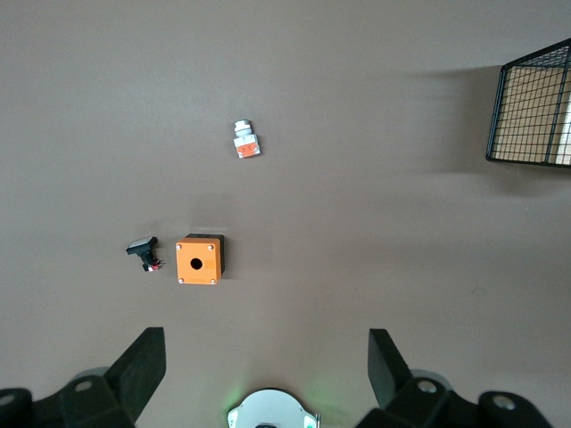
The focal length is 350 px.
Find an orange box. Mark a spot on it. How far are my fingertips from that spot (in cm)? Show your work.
Where the fingertips would meet: at (266, 348), depth ≈ 16.4 cm
Orange box: at (199, 251), depth ≈ 60.9 cm
Forward = object depth − fingertip depth = 60.9 − 16.4 = 44.5 cm
Right of the fingertips ≈ -14.6 cm
Down from the fingertips ≈ -0.2 cm
Total distance = √(forward² + right² + down²) = √(44.5² + (-14.6)² + (-0.2)²) = 46.8 cm
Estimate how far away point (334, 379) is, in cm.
71.9
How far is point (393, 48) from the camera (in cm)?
57.5
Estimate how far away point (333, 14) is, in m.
0.570
